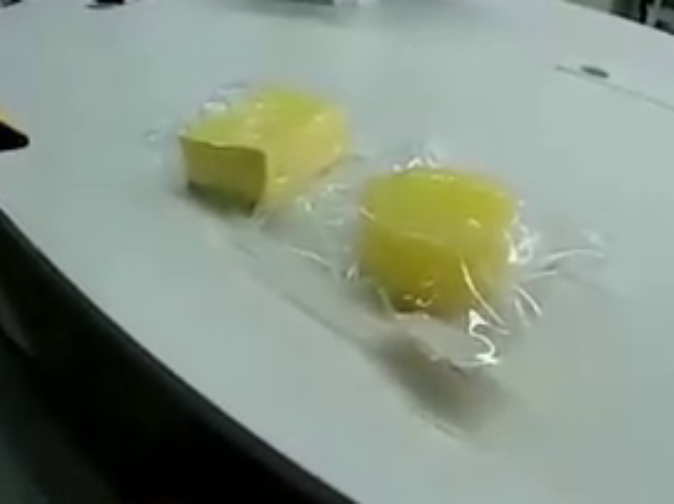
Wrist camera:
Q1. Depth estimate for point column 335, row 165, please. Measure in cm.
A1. 35.7

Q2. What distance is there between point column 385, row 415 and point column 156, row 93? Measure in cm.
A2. 41.7

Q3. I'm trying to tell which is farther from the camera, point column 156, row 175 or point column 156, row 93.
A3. point column 156, row 93

